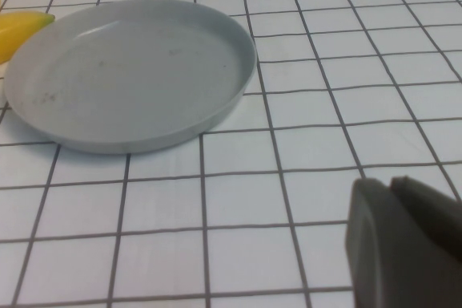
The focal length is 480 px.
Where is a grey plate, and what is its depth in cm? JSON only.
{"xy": [130, 70], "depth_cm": 39.4}
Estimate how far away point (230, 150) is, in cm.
32.0
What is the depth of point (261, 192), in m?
0.29
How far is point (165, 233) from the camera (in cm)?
27.2
